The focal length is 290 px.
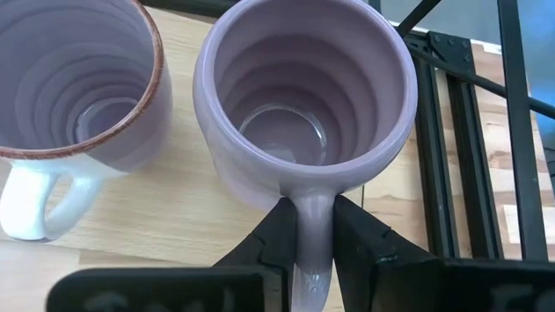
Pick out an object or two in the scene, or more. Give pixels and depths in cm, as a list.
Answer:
- brown-rimmed mug (73, 77): 17.7 cm

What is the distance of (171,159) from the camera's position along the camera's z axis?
21.2 centimetres

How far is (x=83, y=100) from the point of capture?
7.65 inches

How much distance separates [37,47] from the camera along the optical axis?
14.7 centimetres

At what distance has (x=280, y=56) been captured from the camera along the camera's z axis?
14.4cm

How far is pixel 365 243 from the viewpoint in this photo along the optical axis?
67mm

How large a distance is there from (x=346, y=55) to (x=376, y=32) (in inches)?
0.77

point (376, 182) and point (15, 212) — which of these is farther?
point (376, 182)

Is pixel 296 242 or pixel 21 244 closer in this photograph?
pixel 296 242

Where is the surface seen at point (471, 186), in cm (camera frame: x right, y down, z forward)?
(22.0, 3.5, 32.0)

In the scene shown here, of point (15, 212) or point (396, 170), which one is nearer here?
point (15, 212)

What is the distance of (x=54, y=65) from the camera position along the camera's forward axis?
0.161 metres

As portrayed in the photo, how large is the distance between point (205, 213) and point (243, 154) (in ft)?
0.423

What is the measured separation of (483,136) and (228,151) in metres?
0.376

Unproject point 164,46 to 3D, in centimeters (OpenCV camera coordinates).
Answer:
(-9.2, -9.0, 23.4)

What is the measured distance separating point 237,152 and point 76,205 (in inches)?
4.64

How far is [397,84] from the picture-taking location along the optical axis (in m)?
0.113

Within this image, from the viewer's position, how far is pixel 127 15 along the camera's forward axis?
0.139m
